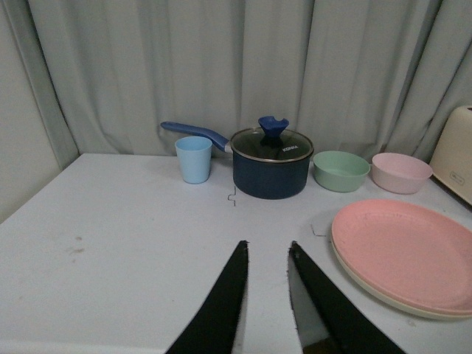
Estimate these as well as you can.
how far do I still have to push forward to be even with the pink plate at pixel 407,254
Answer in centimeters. roughly 25.5 centimeters
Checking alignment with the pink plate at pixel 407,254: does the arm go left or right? right
